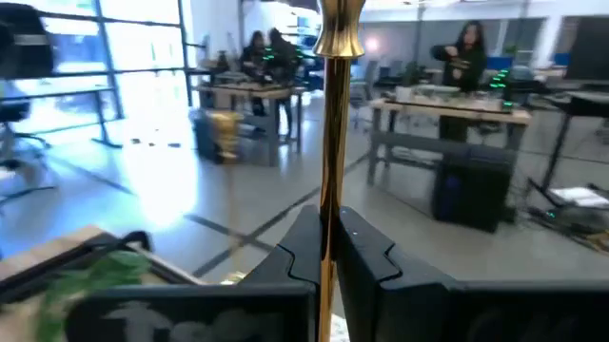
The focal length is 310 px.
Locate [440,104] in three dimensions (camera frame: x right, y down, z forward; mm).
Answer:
(1217, -580, 2755)

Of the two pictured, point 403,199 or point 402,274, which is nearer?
point 402,274

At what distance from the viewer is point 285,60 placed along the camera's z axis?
3903mm

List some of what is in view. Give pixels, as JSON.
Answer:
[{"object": "gleaming brass stem", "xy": [330, 142]}]

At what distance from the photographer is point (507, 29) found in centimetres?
336.9

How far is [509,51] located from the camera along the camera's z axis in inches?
133.95

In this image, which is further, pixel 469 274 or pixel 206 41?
pixel 206 41

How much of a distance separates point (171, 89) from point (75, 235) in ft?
16.323

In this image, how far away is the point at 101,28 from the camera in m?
4.377

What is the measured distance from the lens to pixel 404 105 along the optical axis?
9.027 ft

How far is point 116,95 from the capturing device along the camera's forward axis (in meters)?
4.711

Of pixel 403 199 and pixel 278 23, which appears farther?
pixel 278 23

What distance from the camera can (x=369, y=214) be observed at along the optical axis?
2622 millimetres

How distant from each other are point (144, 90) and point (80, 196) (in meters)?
2.557

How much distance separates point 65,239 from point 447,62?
3.056m

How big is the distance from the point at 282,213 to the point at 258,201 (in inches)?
12.76

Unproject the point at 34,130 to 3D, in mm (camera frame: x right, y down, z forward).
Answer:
(-3613, -530, 4128)

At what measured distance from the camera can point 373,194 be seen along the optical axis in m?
2.965
